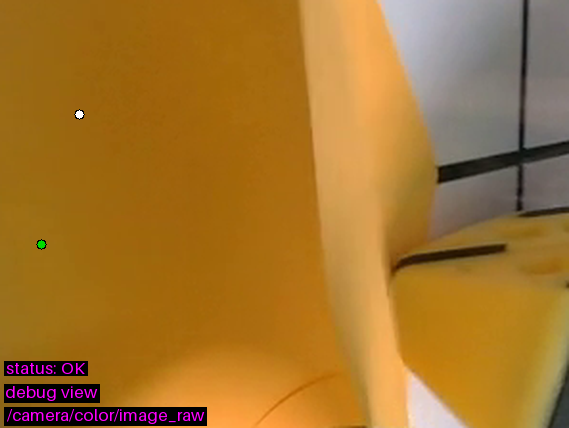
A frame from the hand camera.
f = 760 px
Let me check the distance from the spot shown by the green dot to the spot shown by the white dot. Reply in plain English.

I get 1.7 cm.

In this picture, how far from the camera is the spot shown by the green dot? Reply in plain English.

I'd say 10.0 cm.

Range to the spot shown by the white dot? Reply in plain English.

Approximately 10.1 cm.

